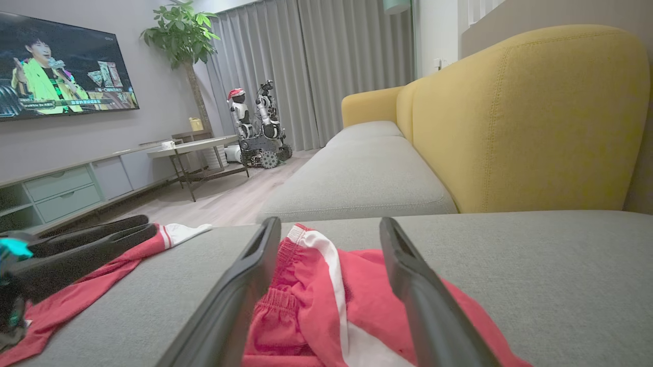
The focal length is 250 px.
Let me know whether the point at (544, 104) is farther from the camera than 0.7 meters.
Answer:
no
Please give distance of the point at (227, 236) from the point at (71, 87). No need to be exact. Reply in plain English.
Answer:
The vector from the point at (227, 236) to the point at (71, 87) has a length of 2.59 meters.
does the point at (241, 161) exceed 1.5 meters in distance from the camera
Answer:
yes
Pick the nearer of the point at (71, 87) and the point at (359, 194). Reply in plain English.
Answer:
From the camera's viewpoint, the closer of the point at (71, 87) and the point at (359, 194) is the point at (359, 194).
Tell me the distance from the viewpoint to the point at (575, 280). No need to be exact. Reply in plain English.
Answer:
The camera depth at the point at (575, 280) is 0.26 meters.
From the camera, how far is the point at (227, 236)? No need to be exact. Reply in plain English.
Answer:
The camera is separated from the point at (227, 236) by 0.50 meters.
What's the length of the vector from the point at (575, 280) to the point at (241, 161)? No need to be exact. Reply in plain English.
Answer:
The estimated distance from the point at (241, 161) to the point at (575, 280) is 3.50 meters.
